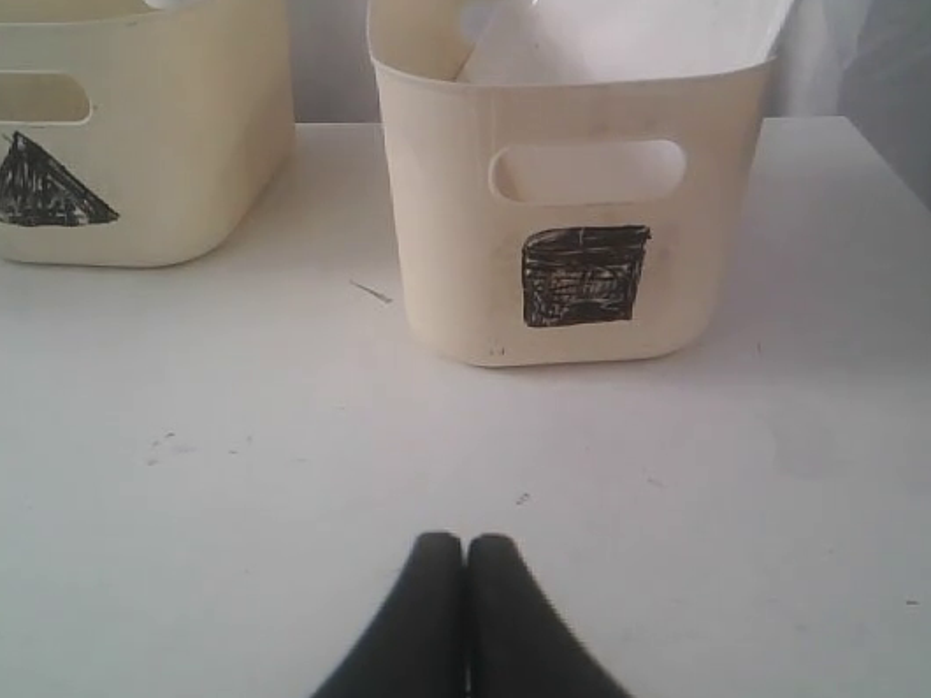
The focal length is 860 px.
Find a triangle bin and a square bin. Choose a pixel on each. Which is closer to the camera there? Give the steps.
Triangle bin: pixel (104, 134), depth ≈ 47.9 cm
Square bin: pixel (578, 275), depth ≈ 40.6 cm
Depths: 40.6 < 47.9
Closer to the camera: square bin
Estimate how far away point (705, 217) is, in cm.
38.7
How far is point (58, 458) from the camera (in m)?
0.404
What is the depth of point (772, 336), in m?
0.469
